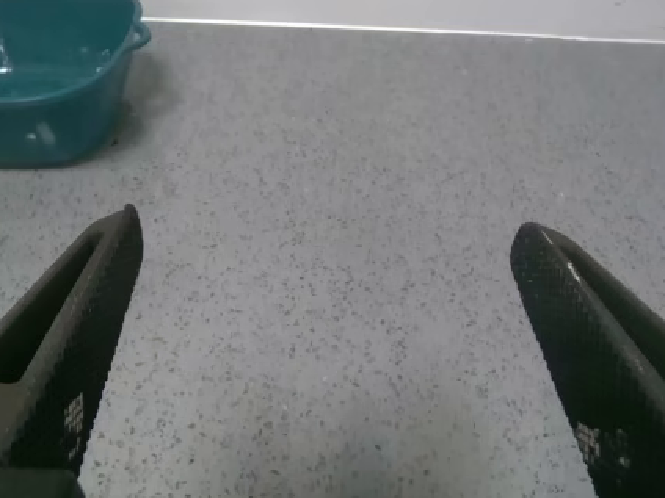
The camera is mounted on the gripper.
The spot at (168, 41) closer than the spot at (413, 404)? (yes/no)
No.
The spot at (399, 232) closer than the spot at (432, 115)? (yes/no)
Yes.
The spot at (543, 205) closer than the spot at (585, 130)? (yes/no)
Yes.
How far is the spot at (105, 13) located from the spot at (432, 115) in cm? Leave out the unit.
32.8
